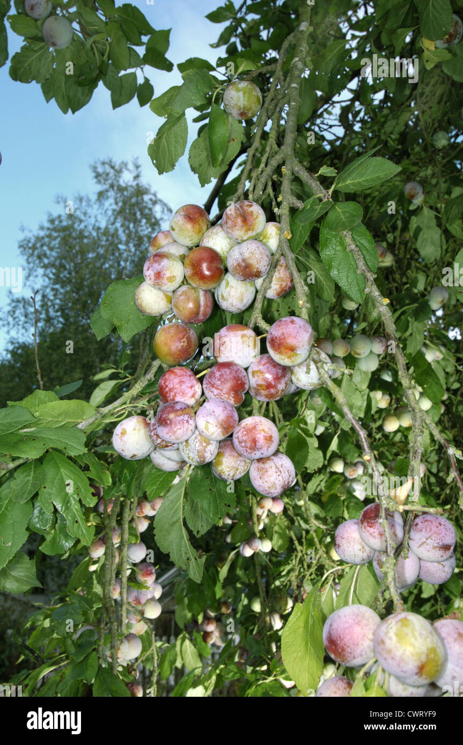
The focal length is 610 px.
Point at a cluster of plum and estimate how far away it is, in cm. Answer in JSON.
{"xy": [208, 261], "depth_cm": 47.0}
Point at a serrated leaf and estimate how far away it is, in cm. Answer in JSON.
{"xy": [177, 533], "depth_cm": 52.8}
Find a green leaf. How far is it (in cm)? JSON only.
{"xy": [303, 643], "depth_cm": 40.1}
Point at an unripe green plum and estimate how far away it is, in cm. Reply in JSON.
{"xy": [409, 648], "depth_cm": 31.5}
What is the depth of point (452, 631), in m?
0.340
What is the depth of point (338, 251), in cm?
44.6
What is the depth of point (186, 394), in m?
0.444
